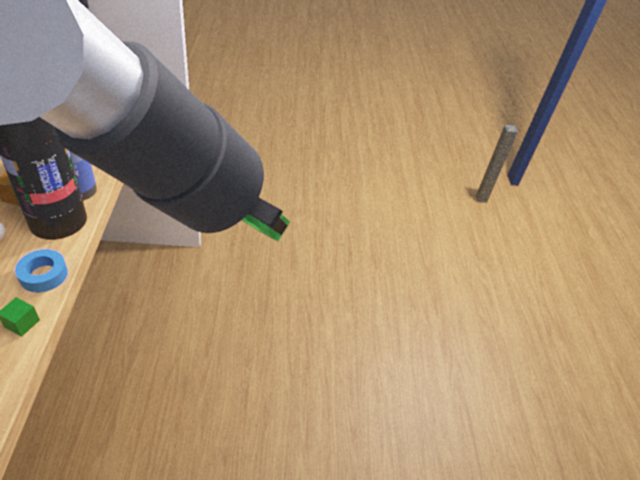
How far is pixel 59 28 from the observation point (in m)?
0.207

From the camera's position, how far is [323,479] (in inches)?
47.06

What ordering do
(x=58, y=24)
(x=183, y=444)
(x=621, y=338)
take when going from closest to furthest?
(x=58, y=24) → (x=183, y=444) → (x=621, y=338)

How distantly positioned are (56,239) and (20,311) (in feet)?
0.470

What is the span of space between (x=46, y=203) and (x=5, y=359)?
0.650ft

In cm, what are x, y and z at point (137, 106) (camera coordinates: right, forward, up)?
(-9.4, 27.2, 6.8)

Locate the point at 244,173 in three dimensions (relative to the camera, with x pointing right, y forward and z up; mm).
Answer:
(-51, 355, 44)

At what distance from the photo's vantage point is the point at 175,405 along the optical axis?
128.1 centimetres

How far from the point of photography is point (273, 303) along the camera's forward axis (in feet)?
5.010

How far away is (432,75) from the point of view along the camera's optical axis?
8.547ft

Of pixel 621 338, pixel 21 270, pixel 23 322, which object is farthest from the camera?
pixel 621 338

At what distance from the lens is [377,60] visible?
2.656 m

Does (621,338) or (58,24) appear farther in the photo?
(621,338)

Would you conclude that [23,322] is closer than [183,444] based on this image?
Yes

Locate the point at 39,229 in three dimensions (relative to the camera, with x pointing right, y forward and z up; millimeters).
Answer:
(-372, 705, 14)

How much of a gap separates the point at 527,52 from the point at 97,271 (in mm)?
2509

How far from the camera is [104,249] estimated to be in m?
1.603

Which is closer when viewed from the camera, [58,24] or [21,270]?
[58,24]

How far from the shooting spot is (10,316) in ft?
1.958

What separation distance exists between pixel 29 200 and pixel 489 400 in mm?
1172

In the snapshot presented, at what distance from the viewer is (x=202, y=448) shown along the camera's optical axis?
121.6 cm

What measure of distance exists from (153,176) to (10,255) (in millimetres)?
498

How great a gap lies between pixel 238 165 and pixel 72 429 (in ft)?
3.667
